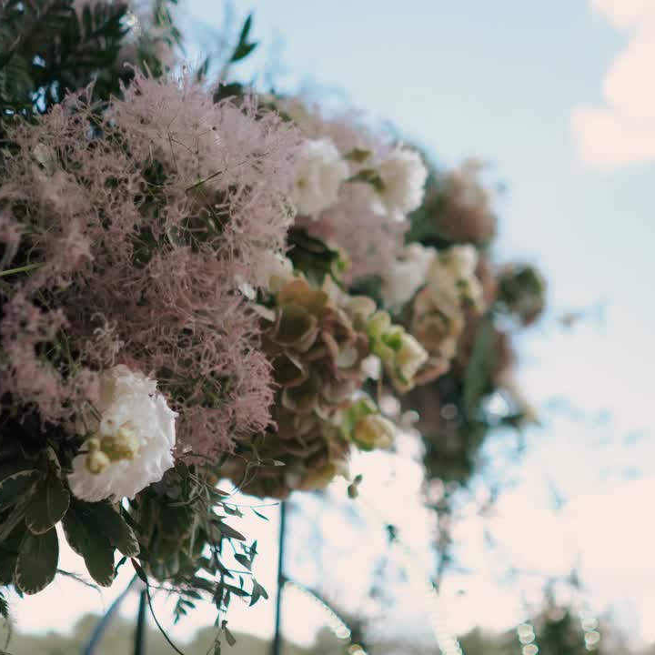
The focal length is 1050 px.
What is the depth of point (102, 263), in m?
0.556
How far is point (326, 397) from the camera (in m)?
0.722
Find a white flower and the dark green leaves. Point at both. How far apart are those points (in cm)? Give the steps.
White flower: at (125, 439), depth ≈ 51.5 cm
Dark green leaves: at (98, 536), depth ≈ 54.6 cm
Difference in the image plane ≈ 5.7 cm
Depth difference = 54.6 - 51.5 = 3.1 cm
Distance = sqrt(difference in the image plane^2 + depth difference^2) = sqrt(5.7^2 + 3.1^2) = 6.5 cm
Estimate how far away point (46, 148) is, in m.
0.552
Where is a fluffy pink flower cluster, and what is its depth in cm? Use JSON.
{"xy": [147, 253], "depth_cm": 56.0}
